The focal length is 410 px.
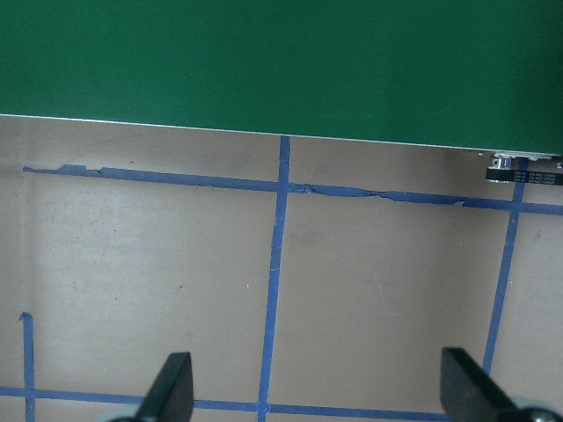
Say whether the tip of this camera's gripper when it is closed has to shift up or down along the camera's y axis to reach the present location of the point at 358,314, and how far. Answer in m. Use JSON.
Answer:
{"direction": "down", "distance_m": 0.051}

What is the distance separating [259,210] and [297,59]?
15.3 cm

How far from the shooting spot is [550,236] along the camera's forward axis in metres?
0.42

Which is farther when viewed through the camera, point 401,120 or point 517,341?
point 517,341

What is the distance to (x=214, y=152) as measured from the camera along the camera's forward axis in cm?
39.9

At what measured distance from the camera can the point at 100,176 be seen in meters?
0.40

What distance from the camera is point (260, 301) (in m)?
0.43

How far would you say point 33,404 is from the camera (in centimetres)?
43.7

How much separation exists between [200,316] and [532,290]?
1.156ft

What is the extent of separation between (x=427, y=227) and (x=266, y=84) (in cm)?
22.0

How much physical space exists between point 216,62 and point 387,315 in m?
0.30

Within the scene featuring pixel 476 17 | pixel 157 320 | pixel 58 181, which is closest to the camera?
pixel 476 17

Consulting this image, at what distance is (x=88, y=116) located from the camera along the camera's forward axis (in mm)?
320

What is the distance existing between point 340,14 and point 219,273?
26.4 cm

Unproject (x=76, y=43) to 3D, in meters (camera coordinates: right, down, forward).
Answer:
(-0.159, -0.129, 0.314)

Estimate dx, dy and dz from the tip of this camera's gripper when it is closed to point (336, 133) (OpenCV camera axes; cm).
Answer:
(3.1, -12.0, 16.7)

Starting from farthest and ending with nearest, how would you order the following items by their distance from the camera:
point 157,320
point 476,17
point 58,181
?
point 157,320, point 58,181, point 476,17

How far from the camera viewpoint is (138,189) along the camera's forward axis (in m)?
0.40

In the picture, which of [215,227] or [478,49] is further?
[215,227]

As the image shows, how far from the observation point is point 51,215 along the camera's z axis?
0.40 m

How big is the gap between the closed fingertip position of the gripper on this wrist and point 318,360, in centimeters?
29.8

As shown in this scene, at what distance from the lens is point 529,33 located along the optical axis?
32.2 centimetres

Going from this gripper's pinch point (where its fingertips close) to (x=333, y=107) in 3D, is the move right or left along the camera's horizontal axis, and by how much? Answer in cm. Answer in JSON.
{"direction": "right", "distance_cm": 2.8}

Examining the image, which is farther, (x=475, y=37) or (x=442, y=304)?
(x=442, y=304)

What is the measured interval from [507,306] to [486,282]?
0.04 metres

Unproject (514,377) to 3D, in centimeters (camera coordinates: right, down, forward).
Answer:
(25.5, 18.4, 45.0)

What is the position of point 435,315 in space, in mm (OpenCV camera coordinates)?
(162, 111, 435)
